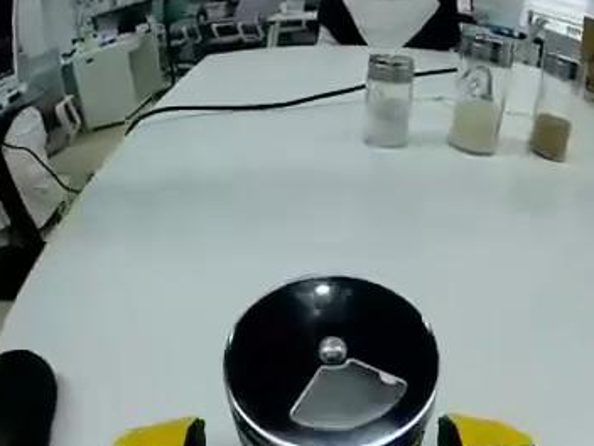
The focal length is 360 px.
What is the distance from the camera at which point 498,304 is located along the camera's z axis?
0.175m

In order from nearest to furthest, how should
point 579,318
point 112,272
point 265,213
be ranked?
point 579,318, point 112,272, point 265,213

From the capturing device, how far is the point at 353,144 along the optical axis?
34.9 cm

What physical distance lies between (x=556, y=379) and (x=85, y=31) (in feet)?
19.851

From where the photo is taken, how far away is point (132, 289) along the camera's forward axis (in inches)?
7.94

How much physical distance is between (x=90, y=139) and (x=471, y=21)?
361.1cm

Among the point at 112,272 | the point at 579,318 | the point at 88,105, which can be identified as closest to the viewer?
the point at 579,318

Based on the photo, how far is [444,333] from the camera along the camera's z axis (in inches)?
6.45

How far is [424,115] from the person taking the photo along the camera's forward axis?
428mm

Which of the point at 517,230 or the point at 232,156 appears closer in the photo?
the point at 517,230

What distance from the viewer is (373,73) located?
307 millimetres

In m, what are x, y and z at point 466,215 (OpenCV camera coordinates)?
(0.126, -0.008, 0.245)

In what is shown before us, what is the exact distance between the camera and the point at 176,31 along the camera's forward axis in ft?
12.582

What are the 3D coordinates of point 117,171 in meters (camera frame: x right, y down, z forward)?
(-0.192, -0.059, 0.344)

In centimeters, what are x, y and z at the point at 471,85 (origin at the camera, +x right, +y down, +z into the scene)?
(16.5, -13.9, 29.8)

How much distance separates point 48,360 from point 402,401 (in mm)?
196

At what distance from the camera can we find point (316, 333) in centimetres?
7.9

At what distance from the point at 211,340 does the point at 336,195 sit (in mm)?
150

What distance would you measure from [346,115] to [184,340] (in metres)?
0.337

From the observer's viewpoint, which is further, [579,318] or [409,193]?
[409,193]

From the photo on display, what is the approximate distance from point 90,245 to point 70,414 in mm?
140

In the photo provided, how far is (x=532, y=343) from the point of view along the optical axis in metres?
0.151

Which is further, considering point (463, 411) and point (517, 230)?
point (517, 230)
